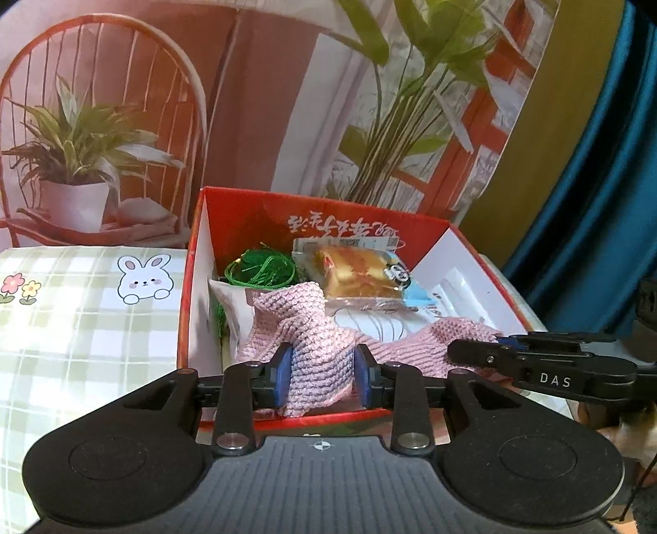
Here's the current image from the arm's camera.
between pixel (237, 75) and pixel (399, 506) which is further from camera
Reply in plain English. I'd go with pixel (237, 75).
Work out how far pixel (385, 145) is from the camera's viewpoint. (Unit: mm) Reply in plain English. 468 mm, roughly.
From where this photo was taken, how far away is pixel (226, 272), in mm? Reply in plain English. Close to 278 mm.
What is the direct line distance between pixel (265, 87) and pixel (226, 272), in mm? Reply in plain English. Somewhere around 256 mm.
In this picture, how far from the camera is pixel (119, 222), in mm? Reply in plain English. Maybe 408 mm.
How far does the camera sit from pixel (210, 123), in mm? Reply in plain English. Looks like 359 mm.
